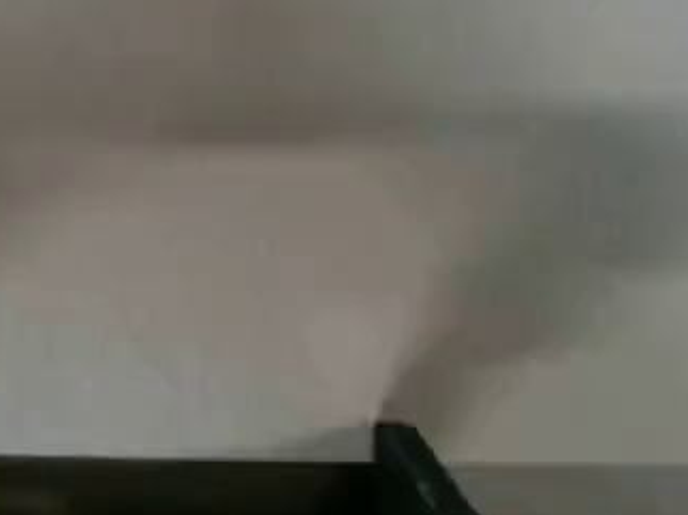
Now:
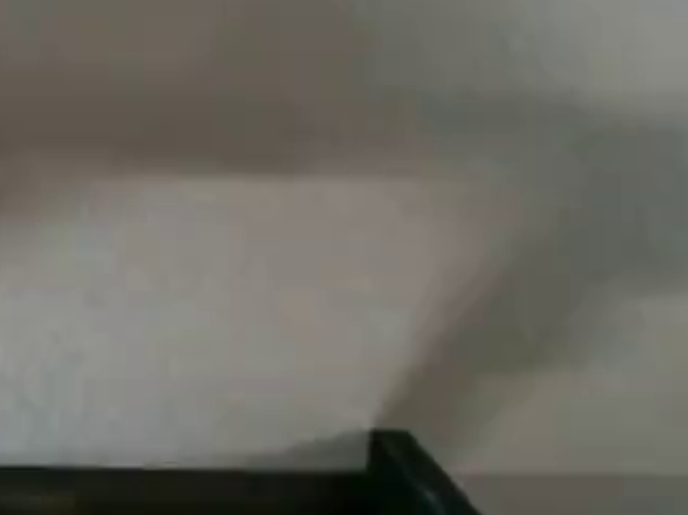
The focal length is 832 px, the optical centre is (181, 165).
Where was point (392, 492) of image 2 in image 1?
on the gripper
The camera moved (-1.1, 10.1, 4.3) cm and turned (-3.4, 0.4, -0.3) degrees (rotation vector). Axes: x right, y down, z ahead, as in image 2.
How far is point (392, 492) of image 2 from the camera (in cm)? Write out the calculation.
Same point in image 1: it moves with the camera, so can't triangulate
Depth ≈ 12.7 cm
